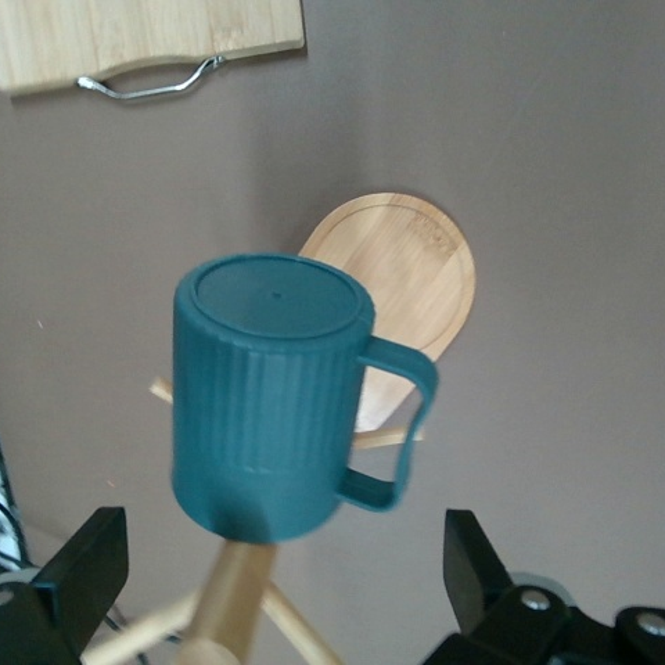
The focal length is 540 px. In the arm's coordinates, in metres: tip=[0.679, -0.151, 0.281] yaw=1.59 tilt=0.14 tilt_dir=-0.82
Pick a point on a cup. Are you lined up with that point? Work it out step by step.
Cup: pixel (276, 345)
Spot straight below the gripper: (303, 479)
Gap right in the image: about -0.004 m
Gap up in the image: about 0.057 m
Image right, in the arm's axes = (cos(yaw), sin(yaw)) = (cos(1.59), sin(1.59)) = (-0.019, 1.000)
Image up, in the arm's axes = (-sin(yaw), cos(yaw)) = (-1.000, -0.019)
Move = gap right * image right + gap up * image up = -0.004 * (-0.019, 1.000) + 0.057 * (-1.000, -0.019) = (-0.057, -0.005) m
New position = tip + move = (0.679, -0.151) + (-0.057, -0.005) = (0.622, -0.156) m
Distance to move = sqrt((-0.057)^2 + (-0.005)^2) = 0.057 m
Lined up (within 0.02 m)? 0.057 >= 0.02, so no
